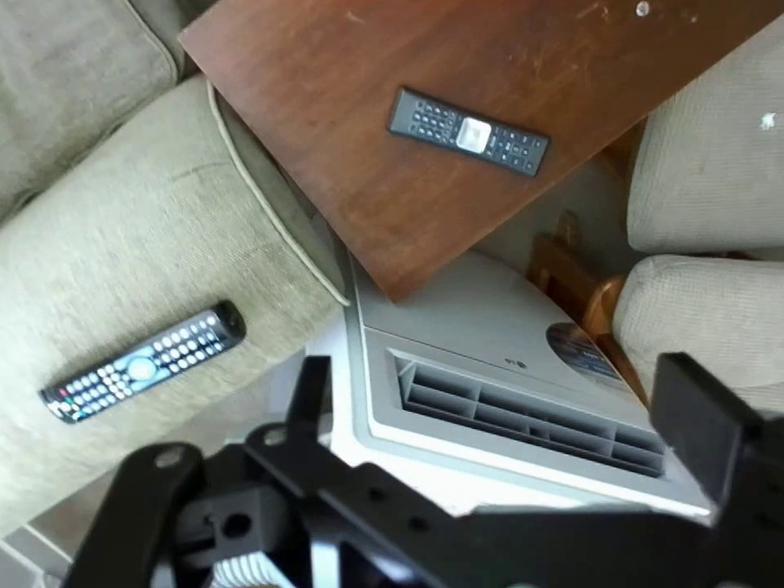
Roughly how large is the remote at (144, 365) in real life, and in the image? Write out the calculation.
Real span ≈ 20.5 cm
Opposite edges: (50, 411), (241, 318)
Span in pixels = √((241 − 50)² + (411 − 318)²) = 212 px
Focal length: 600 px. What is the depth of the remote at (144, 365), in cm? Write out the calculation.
Distance from the camera = focal length × real span ÷ span in pixels = 600 × 20.5 ÷ 212 = 58.0 cm
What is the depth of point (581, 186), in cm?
146.7
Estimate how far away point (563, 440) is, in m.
0.718
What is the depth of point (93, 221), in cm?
60.7
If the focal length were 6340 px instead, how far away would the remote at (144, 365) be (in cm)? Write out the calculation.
Distance from the camera = focal length × real span ÷ span in pixels = 6340 × 20.5 ÷ 212 = 613.1 cm
